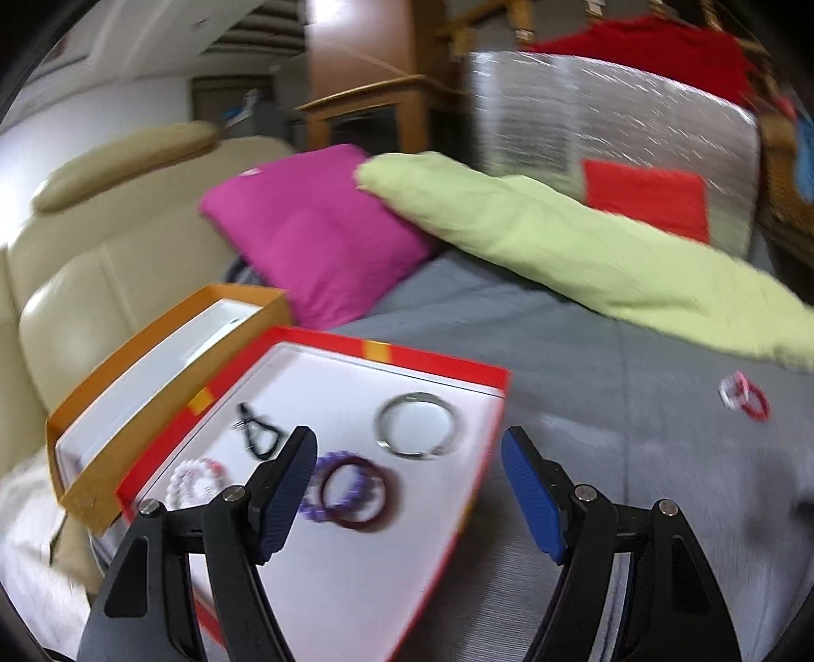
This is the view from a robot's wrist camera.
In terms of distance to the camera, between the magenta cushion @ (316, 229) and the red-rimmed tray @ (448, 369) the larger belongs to the magenta cushion.
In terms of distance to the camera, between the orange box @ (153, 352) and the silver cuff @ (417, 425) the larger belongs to the orange box.
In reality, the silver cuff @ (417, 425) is 6.4 cm wide.
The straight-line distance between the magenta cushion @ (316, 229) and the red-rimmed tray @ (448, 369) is 28.0 cm.
